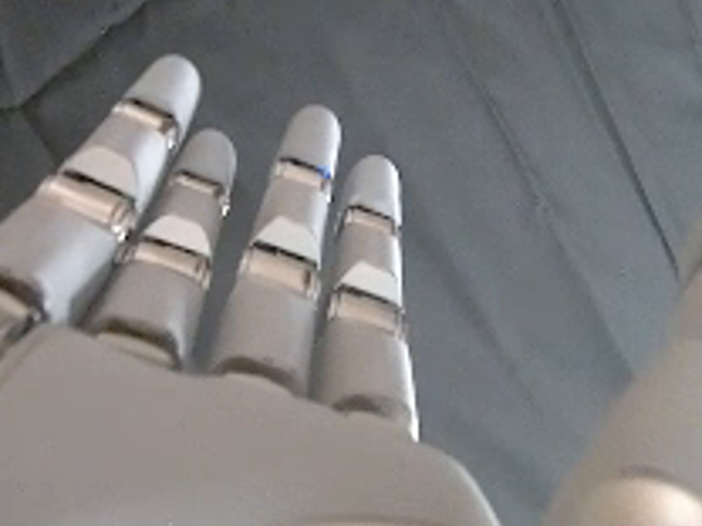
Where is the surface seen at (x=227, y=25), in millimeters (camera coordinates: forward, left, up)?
(520, 87, 157)

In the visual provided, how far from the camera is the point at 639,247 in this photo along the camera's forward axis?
0.65 m

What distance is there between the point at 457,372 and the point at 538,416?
3.45 inches

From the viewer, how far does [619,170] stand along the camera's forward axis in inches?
24.84

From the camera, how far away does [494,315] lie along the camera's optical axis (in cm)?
62.3

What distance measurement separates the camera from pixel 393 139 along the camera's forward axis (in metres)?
0.57

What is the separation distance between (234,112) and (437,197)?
0.557ft

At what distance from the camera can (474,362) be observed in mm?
627

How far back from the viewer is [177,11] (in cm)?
50.9

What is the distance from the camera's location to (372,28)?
54.8 centimetres

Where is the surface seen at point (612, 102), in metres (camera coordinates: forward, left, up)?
(0.617, -0.218, 0.125)

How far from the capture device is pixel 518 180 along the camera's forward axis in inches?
23.86

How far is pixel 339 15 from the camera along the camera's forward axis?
1.771ft

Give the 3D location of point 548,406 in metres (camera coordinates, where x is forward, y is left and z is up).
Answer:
(0.655, -0.170, -0.111)
